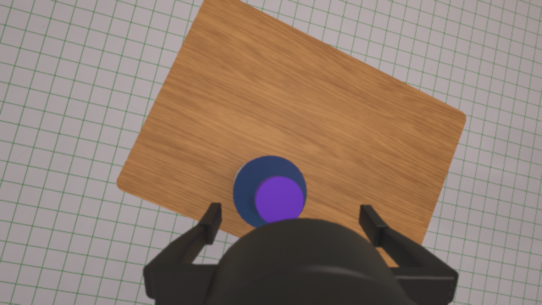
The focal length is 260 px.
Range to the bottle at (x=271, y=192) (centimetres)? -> 16.0 centimetres
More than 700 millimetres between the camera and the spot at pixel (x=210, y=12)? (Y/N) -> N
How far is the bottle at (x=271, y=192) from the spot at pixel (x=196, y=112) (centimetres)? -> 18.3 centimetres
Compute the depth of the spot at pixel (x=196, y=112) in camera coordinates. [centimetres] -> 30.3 centimetres
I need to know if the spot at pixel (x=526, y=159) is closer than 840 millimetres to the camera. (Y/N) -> Y
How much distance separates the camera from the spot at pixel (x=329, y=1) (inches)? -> 13.0 inches
